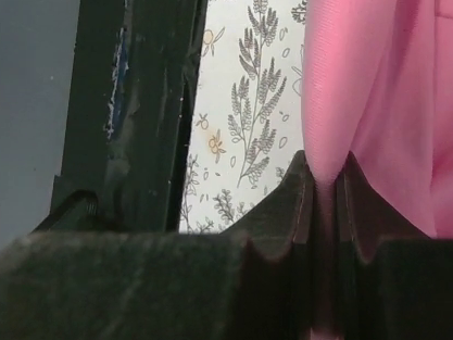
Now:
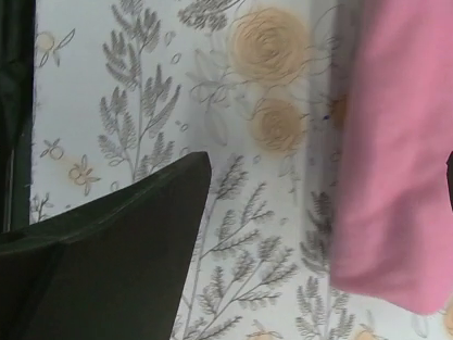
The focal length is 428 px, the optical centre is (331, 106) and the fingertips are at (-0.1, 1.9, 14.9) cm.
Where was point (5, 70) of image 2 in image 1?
[191, 58]
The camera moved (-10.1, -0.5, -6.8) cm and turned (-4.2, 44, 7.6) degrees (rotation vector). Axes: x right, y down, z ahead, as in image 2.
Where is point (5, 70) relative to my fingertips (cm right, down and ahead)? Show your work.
Match in image 1: (191, 58)
Lens distortion: small
Without the rotation = (191, 58) rotated by (4.2, -44, -7.6) degrees = (-507, 34)
Disparity in x = -507 − 5 = -512 px
Pixels from centre = -507 − 331 = -838 px
Depth = (focal length × move right − pixels from centre × move ahead) / disparity = (428 × (-10.1) − (-838) × (-6.8)) / (-512) = (-4322.8 − 5698.4) / (-512) = -10021.2 / (-512) = 19.6 cm
Right of the camera ≈ -15.2 cm
Down from the camera ≈ -1.7 cm
Offset = (right, down, depth) − fingertips = (-15.2, -1.7, 19.6) − (-0.1, 1.9, 14.9) = (-15.1, -3.6, 4.7) cm
Between the fingers? no
